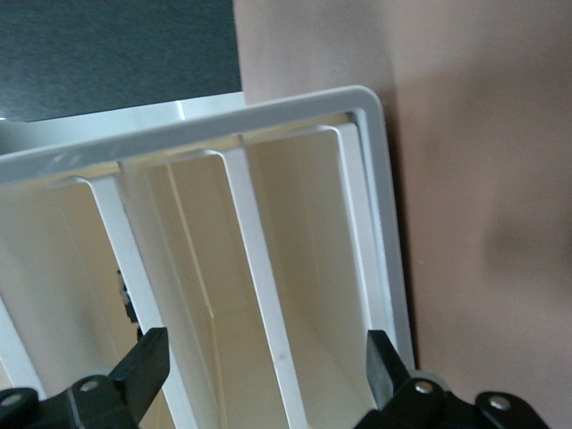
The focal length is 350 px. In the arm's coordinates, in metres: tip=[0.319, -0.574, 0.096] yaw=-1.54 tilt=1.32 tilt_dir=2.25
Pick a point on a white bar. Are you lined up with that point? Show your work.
White bar: at (235, 160)
Where the gripper would land if lowered vertically: (446, 291)
Gap right in the picture ~ -0.079 m
Gap up in the picture ~ 0.056 m
Picture right, in the arm's axes = (cos(yaw), sin(yaw)) = (cos(-1.54), sin(-1.54)) = (0.031, -1.000)
Picture up, in the arm's axes = (-sin(yaw), cos(yaw)) = (1.000, 0.031)
Move = gap right * picture right + gap up * picture up = -0.079 * (0.031, -1.000) + 0.056 * (1.000, 0.031) = (0.054, 0.081) m
Target = tip + move = (0.319, -0.574) + (0.054, 0.081) = (0.373, -0.493) m
Distance to move = sqrt(0.054**2 + 0.081**2) = 0.097 m
Lined up (within 0.02 m)? 0.097 >= 0.02, so no
